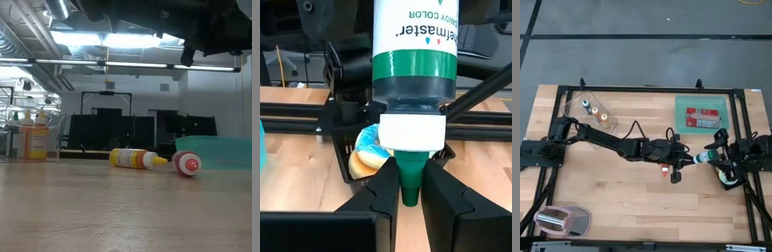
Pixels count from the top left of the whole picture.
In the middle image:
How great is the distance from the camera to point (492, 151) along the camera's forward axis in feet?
1.336

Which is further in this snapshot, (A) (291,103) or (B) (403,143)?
(A) (291,103)

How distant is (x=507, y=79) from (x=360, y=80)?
0.226 meters

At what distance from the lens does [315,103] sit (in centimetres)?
48.9

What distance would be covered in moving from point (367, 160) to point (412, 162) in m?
0.211

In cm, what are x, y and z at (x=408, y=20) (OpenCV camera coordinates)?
(0.8, -3.8, 8.1)

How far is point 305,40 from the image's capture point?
149mm

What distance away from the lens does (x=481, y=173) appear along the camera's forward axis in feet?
1.187

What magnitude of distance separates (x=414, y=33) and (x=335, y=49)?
26.5 centimetres

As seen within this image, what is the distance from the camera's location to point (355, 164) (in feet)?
1.005

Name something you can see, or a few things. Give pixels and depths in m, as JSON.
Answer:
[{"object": "candy-color bottle", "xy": [415, 66], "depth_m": 0.081}]

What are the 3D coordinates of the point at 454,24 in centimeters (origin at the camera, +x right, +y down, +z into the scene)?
(2.6, -3.8, 8.6)

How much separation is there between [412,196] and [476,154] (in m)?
0.337

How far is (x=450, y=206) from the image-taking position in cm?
6.4

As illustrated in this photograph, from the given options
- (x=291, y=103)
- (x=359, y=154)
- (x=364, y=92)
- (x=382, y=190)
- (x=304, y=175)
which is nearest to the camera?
(x=382, y=190)

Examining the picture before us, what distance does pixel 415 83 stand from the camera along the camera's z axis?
0.268ft

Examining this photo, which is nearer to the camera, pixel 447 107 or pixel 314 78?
pixel 447 107

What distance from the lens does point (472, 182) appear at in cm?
34.5
